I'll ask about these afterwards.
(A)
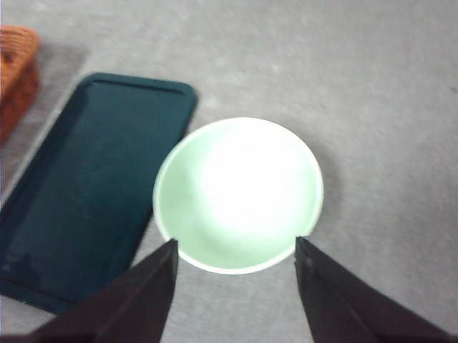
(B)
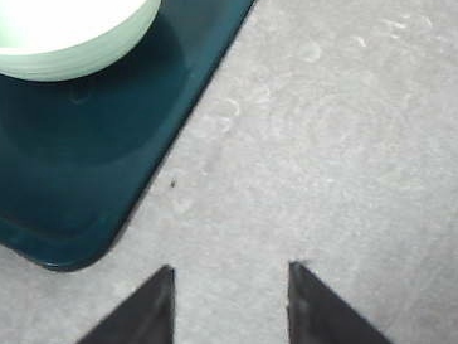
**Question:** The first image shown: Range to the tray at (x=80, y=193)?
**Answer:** 13.3 in

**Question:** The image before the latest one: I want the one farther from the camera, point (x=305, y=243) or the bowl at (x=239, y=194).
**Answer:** the bowl at (x=239, y=194)

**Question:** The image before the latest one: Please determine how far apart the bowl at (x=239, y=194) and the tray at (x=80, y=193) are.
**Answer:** 6.6 in

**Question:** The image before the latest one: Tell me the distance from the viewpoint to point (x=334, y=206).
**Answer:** 11.7 in

